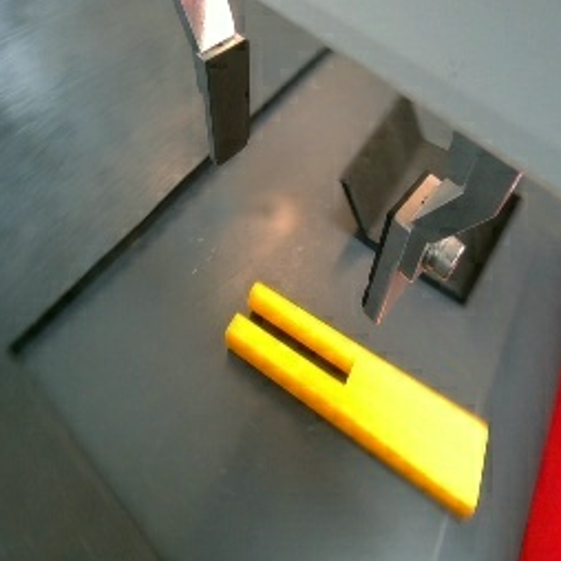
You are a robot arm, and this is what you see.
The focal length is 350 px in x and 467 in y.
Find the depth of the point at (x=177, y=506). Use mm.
179 mm
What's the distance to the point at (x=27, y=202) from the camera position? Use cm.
22.5 cm
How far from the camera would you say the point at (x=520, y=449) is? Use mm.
196 mm
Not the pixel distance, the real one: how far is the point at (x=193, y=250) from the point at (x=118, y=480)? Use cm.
13.0 cm
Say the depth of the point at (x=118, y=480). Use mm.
185 mm
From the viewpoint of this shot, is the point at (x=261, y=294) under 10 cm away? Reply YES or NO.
NO
